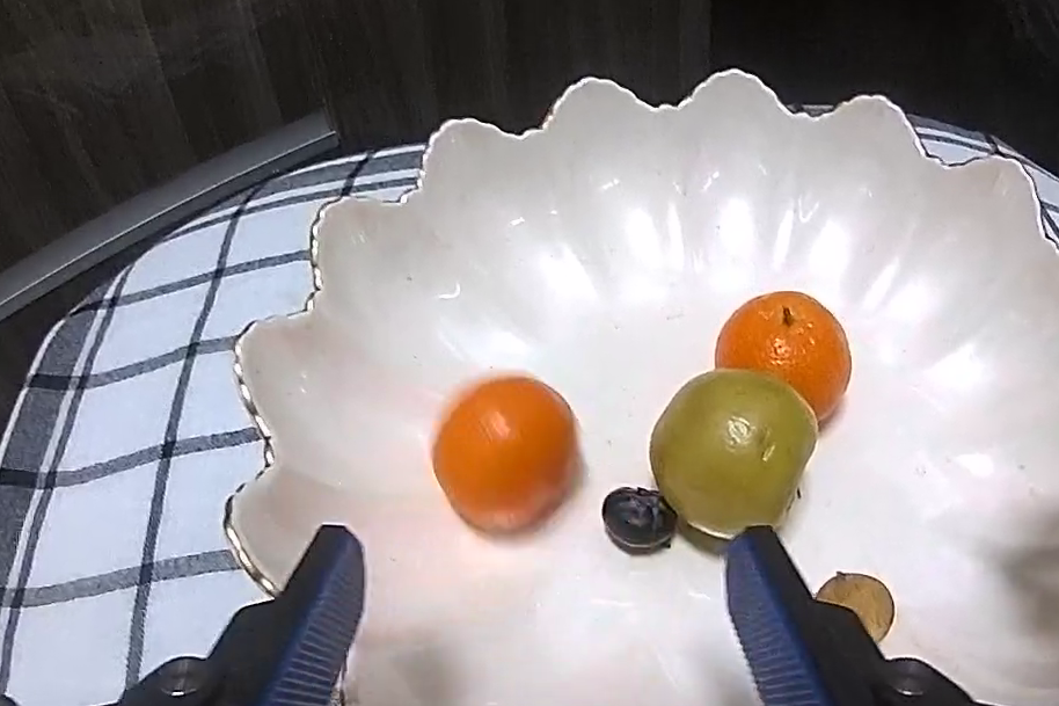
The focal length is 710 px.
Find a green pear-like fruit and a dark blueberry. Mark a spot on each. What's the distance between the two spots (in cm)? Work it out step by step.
Green pear-like fruit: at (734, 452), depth ~ 18.0 cm
Dark blueberry: at (638, 519), depth ~ 19.9 cm
Difference in the image plane ~ 3.1 cm
Depth difference = 19.9 - 18.0 = 1.9 cm
Straight-line distance = sqrt(difference in the image plane**2 + depth difference**2) = sqrt(3.1**2 + 1.9**2) = 3.6 cm
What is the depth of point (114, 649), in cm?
19.4
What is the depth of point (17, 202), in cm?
43.3
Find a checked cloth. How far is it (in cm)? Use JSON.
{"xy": [123, 380], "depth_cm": 28.1}
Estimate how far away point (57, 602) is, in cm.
20.5
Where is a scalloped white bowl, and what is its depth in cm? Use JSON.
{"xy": [670, 218], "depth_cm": 28.9}
